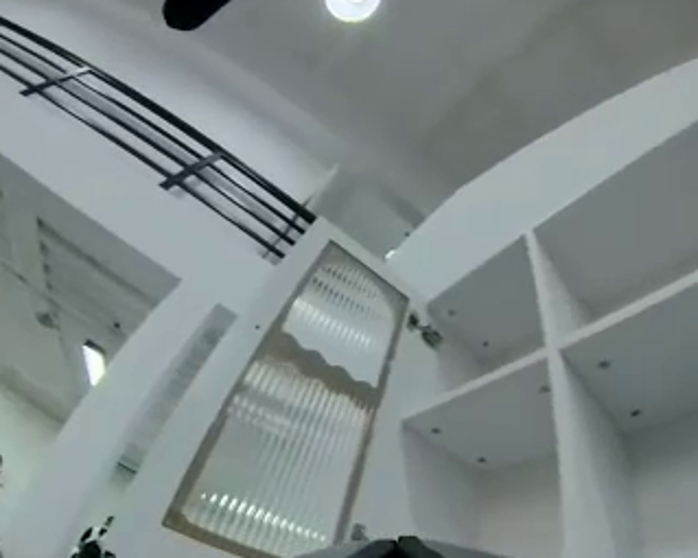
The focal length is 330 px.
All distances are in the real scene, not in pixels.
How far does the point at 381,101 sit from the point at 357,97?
0.836ft

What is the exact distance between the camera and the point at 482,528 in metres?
0.439

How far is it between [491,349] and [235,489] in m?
0.642

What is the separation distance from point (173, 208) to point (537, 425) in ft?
6.783

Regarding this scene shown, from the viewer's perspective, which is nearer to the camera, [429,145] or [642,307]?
[642,307]

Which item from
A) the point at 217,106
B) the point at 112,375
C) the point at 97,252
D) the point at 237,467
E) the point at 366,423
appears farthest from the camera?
the point at 217,106

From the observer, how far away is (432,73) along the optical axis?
3.296 meters

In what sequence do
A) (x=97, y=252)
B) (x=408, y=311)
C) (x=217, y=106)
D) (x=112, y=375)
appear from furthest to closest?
(x=217, y=106) > (x=97, y=252) > (x=112, y=375) > (x=408, y=311)

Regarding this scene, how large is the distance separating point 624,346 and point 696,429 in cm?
19.9

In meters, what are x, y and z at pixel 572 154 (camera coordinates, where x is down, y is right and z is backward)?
(-0.583, 0.908, -1.251)

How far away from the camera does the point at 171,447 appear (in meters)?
0.310

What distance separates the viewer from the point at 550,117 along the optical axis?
3.177 metres

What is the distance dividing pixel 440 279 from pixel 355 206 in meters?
2.848

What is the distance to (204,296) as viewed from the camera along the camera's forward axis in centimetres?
166.9

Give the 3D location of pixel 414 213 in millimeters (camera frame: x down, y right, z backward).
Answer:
(-804, 769, -4035)

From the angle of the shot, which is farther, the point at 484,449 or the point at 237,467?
the point at 484,449

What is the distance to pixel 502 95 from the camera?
3230 millimetres

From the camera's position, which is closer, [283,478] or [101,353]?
[283,478]

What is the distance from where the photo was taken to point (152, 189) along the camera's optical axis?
1893 mm

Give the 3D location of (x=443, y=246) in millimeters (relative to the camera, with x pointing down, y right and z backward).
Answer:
(-190, 500, -1785)

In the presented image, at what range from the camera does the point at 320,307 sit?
55.5 cm

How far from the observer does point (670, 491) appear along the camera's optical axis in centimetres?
24.4

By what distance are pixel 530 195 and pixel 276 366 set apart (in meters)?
1.289
